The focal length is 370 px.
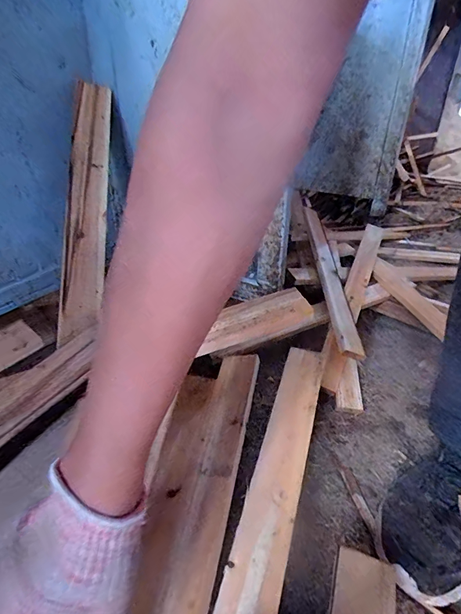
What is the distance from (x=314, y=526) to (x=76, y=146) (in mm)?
587

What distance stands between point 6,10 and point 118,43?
6.00 inches

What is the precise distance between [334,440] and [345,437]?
2.0cm

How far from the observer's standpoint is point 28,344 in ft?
1.47

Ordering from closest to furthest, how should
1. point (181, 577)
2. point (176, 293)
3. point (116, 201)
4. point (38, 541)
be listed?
point (176, 293) → point (38, 541) → point (181, 577) → point (116, 201)

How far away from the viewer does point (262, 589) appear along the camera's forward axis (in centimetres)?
32.5

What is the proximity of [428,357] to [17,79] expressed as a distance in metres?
0.82

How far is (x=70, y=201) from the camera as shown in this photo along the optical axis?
0.50m

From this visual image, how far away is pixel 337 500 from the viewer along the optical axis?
46.6 cm

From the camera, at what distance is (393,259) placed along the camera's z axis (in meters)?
1.09

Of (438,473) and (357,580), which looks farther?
(438,473)

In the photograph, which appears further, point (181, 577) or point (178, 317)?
point (181, 577)

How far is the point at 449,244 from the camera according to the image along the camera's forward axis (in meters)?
1.18

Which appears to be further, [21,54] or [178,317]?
[21,54]

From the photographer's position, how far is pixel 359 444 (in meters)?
0.55

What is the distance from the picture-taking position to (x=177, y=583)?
1.055 ft

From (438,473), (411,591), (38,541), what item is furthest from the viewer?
(438,473)

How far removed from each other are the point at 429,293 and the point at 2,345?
3.011 ft

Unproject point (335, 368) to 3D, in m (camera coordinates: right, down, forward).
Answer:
(0.178, 0.103, 0.623)

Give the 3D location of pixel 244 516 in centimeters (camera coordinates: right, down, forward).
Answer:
(1.4, 20.9, 37.0)

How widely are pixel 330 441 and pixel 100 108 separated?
2.002 ft

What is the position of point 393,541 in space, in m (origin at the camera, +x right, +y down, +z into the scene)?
(0.173, 0.249, 0.392)

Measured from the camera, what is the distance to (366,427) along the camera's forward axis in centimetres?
57.1
